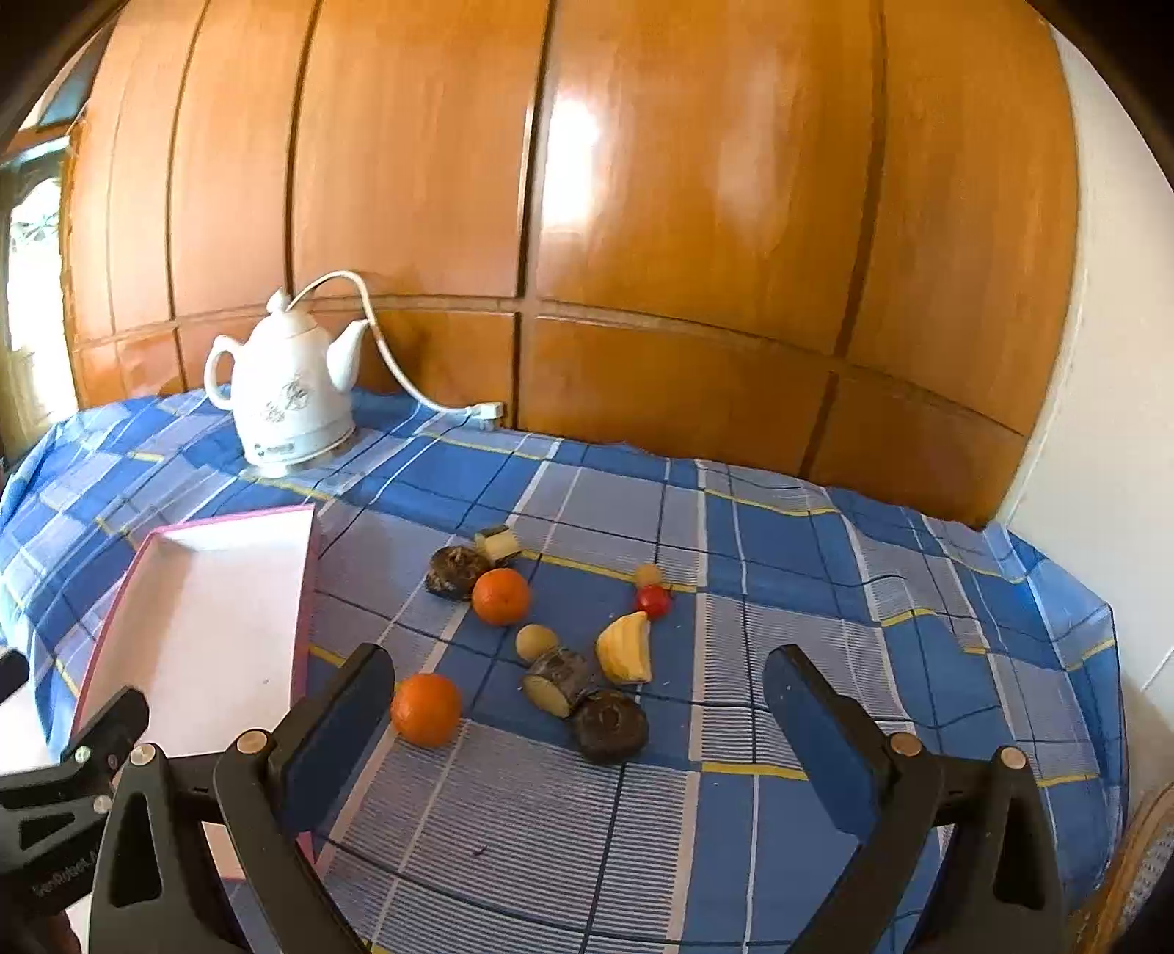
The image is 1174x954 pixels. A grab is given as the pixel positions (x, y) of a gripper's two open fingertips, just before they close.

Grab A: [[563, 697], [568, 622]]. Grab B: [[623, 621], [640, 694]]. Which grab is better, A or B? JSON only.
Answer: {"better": "B", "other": "misses"}

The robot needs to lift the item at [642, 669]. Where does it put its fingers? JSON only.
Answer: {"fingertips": [[566, 644], [674, 646]]}

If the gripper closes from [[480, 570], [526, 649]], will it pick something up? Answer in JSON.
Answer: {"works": false, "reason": "blocked"}

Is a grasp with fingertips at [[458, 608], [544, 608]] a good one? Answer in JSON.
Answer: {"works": true}

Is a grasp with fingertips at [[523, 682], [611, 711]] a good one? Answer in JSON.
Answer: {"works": false, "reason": "finger_hits_object"}

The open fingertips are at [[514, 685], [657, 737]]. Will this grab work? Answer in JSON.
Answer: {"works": true}

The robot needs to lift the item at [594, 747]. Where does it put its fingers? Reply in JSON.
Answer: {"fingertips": [[547, 727], [610, 685]]}

